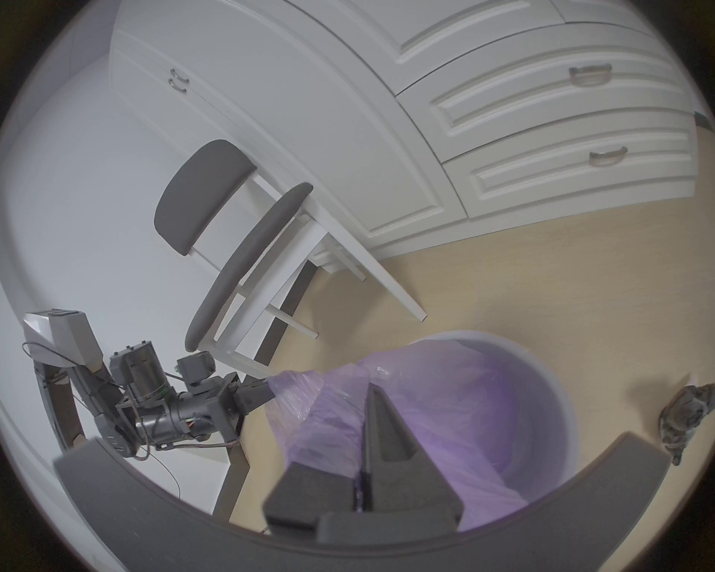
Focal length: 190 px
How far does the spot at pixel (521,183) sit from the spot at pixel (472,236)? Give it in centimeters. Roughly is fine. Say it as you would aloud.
Twenty-two centimetres.
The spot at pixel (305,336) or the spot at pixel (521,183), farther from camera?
The spot at pixel (305,336).
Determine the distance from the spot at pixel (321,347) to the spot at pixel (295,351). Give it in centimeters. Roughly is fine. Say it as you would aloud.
Twenty-two centimetres.
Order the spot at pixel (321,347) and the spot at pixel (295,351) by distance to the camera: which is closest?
The spot at pixel (321,347).
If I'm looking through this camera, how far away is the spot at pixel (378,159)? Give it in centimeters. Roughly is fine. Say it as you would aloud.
Forty-four centimetres.
